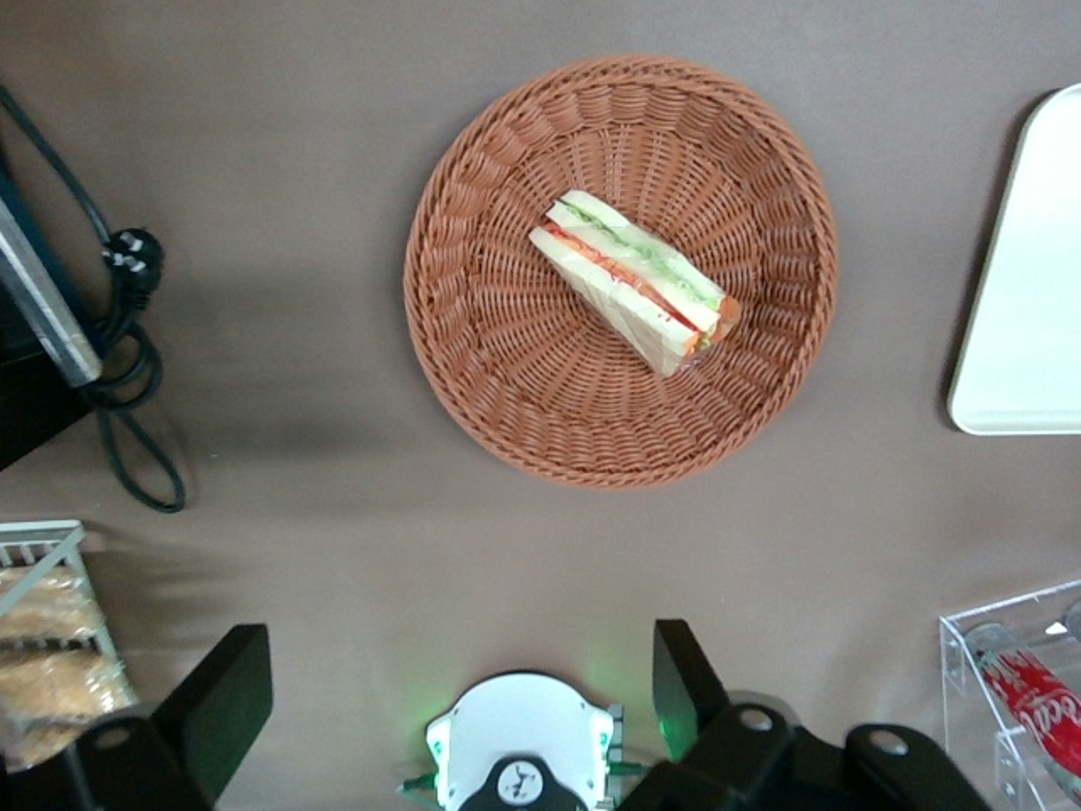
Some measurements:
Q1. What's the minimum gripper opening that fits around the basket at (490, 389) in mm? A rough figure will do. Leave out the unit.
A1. 290

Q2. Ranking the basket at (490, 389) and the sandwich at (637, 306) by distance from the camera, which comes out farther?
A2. basket

